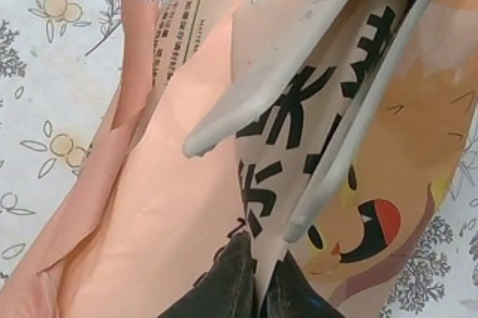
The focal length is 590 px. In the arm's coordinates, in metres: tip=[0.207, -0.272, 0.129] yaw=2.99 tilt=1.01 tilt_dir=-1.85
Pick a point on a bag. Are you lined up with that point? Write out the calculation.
Bag: at (265, 263)
Going straight down, the gripper lands at: (216, 253)
Error right in the picture: about -0.005 m (as if seen from straight overhead; perspective puts the point's pixel right of the landing spot)
Error up in the picture: about -0.002 m
Picture right, in the arm's axes = (cos(yaw), sin(yaw)) = (cos(2.99), sin(2.99)) = (-0.989, 0.151)
Picture up, in the arm's axes = (-sin(yaw), cos(yaw)) = (-0.151, -0.989)
Move = error right * picture right + error up * picture up = -0.005 * (-0.989, 0.151) + (-0.002) * (-0.151, -0.989) = (0.005, 0.001) m
Target = tip + move = (0.207, -0.272) + (0.005, 0.001) = (0.212, -0.271) m
Length of the move = sqrt(0.005^2 + 0.001^2) = 0.005 m
Lined up (within 0.02 m)? 0.005 < 0.02, so yes
